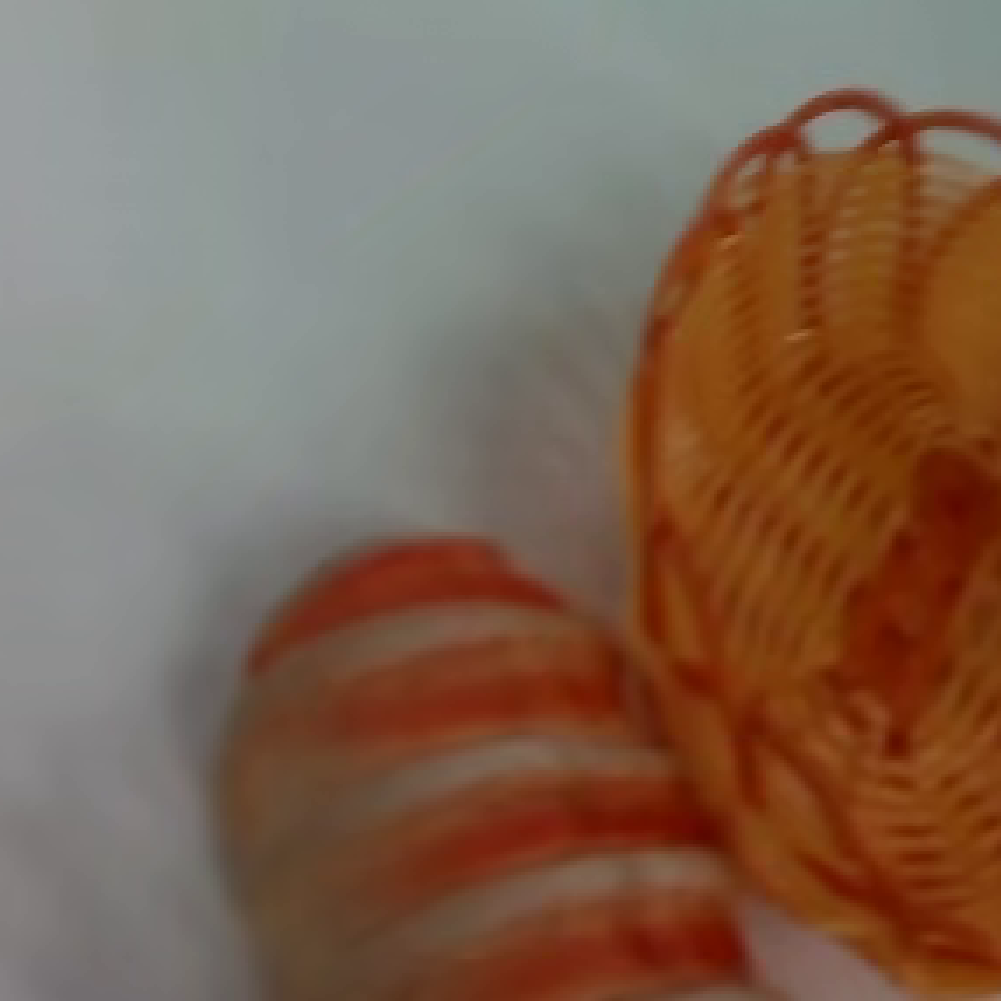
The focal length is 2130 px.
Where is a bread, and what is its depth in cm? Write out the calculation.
Pixel: (474, 859)
Edge pixels: (218, 805), (698, 805)
Size in the image = 698 − 218 = 480 px
True size ≈ 6.1 cm
Distance from the camera = focal length × true size / size in the image = 2130 × 6.1 / 480 = 27.1 cm
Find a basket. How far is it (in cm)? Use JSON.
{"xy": [824, 446], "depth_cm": 35.7}
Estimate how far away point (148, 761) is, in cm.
28.0
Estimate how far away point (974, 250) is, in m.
0.39
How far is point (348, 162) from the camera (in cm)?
37.4
